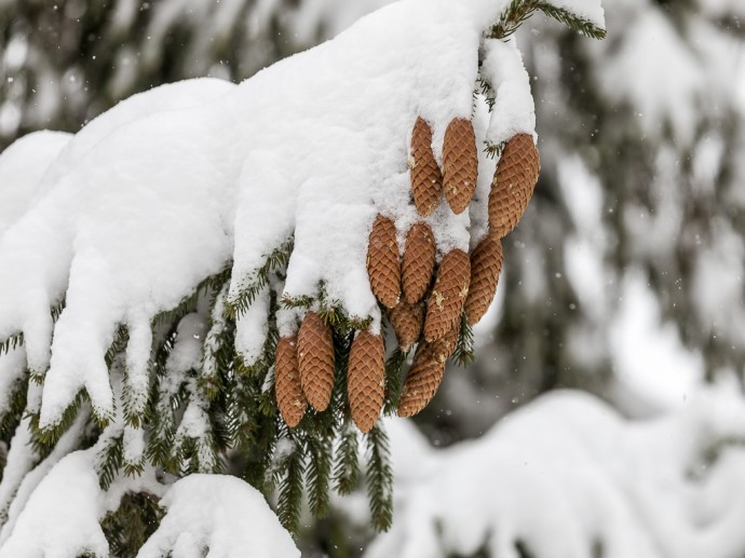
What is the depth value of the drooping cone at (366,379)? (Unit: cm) 132.2 cm from the camera.
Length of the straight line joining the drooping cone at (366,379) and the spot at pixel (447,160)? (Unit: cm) About 24.8 cm apart.
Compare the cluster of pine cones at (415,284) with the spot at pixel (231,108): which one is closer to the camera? The cluster of pine cones at (415,284).
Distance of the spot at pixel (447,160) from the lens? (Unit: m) The depth is 1.284 m.
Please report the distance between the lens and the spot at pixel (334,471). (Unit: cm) 166.0 cm or so.
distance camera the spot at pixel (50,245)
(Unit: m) Roughly 1.470 m.
